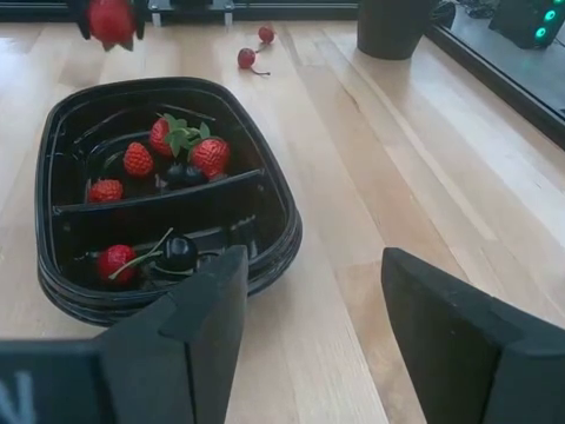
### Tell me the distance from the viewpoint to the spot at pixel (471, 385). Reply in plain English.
6.9 cm or so.

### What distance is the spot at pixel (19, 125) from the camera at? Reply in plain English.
36.8 cm from the camera.

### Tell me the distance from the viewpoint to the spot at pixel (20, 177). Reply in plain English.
The depth is 31.5 cm.

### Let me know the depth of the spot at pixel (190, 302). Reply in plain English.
The camera is 7.4 cm from the spot at pixel (190, 302).

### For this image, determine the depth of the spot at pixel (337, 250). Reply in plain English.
It's about 28.3 cm away.

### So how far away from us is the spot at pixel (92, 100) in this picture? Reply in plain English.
32.2 cm, roughly.

